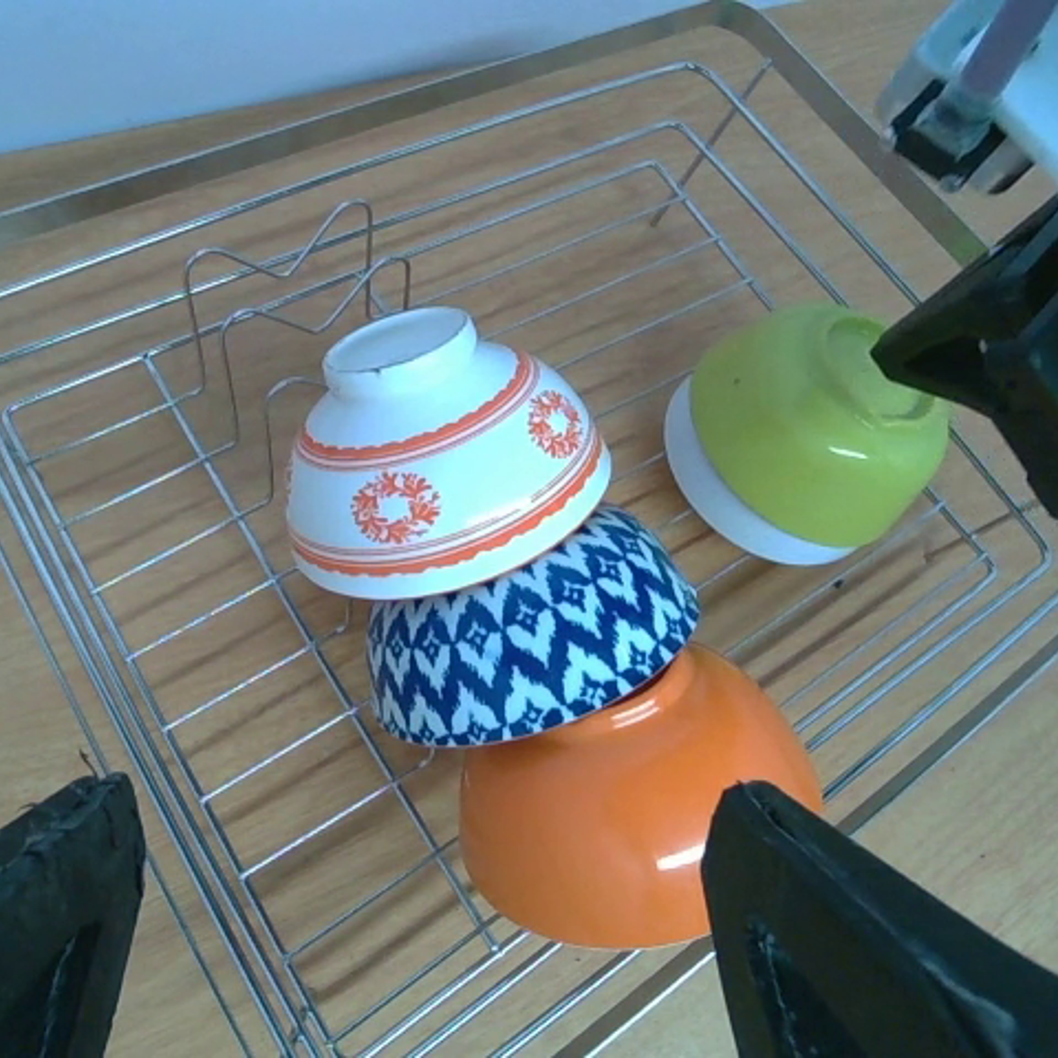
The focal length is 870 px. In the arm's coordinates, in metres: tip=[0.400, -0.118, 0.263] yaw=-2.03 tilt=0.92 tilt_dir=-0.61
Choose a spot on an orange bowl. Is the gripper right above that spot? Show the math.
Orange bowl: pixel (583, 816)
Spot straight below the gripper: (293, 906)
Error right in the picture ≈ 0.072 m
Error up in the picture ≈ 0.020 m
Picture right, in the arm's axes = (cos(yaw), sin(yaw)) = (cos(-2.03), sin(-2.03)) = (-0.443, -0.896)
Picture up, in the arm's axes = (-sin(yaw), cos(yaw)) = (0.896, -0.443)
Move = error right × picture right + error up × picture up = 0.072 × (-0.443, -0.896) + 0.020 × (0.896, -0.443) = (-0.014, -0.073) m
Target = tip + move = (0.400, -0.118) + (-0.014, -0.073) = (0.386, -0.191) m
Length of the move = √((-0.014)² + (-0.073)²) = 0.074 m
Lined up (within 0.02 m)? 0.074 ≥ 0.02, so no
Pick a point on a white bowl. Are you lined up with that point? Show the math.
White bowl: pixel (450, 457)
Spot straight below the gripper: (293, 906)
Error right in the picture ≈ 0.029 m
Error up in the picture ≈ 0.113 m
Picture right, in the arm's axes = (cos(yaw), sin(yaw)) = (cos(-2.03), sin(-2.03)) = (-0.443, -0.896)
Picture up, in the arm's axes = (-sin(yaw), cos(yaw)) = (0.896, -0.443)
Move = error right × picture right + error up × picture up = 0.029 × (-0.443, -0.896) + 0.113 × (0.896, -0.443) = (0.088, -0.076) m
Target = tip + move = (0.400, -0.118) + (0.088, -0.076) = (0.488, -0.194) m
Length of the move = √(0.088² + (-0.076)²) = 0.116 m
Lined up (within 0.02 m)? 0.116 ≥ 0.02, so no
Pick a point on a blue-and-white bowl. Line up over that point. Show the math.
Blue-and-white bowl: pixel (514, 655)
Spot straight below the gripper: (293, 906)
Error right in the picture ≈ 0.052 m
Error up in the picture ≈ 0.062 m
Picture right, in the arm's axes = (cos(yaw), sin(yaw)) = (cos(-2.03), sin(-2.03)) = (-0.443, -0.896)
Picture up, in the arm's axes = (-sin(yaw), cos(yaw)) = (0.896, -0.443)
Move = error right × picture right + error up × picture up = 0.052 × (-0.443, -0.896) + 0.062 × (0.896, -0.443) = (0.033, -0.074) m
Target = tip + move = (0.400, -0.118) + (0.033, -0.074) = (0.433, -0.192) m
Length of the move = √(0.033² + (-0.074)²) = 0.081 m
Lined up to begin with (within 0.02 m)? 0.081 ≥ 0.02, so no
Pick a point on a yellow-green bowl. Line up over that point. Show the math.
Yellow-green bowl: pixel (827, 446)
Spot straight below the gripper: (293, 906)
Error right in the picture ≈ 0.194 m
Error up in the picture ≈ 0.167 m
Picture right, in the arm's axes = (cos(yaw), sin(yaw)) = (cos(-2.03), sin(-2.03)) = (-0.443, -0.896)
Picture up, in the arm's axes = (-sin(yaw), cos(yaw)) = (0.896, -0.443)
Move = error right × picture right + error up × picture up = 0.194 × (-0.443, -0.896) + 0.167 × (0.896, -0.443) = (0.064, -0.248) m
Target = tip + move = (0.400, -0.118) + (0.064, -0.248) = (0.464, -0.366) m
Length of the move = √(0.064² + (-0.248)²) = 0.256 m
Lined up to begin with (within 0.02 m)? 0.256 ≥ 0.02, so no
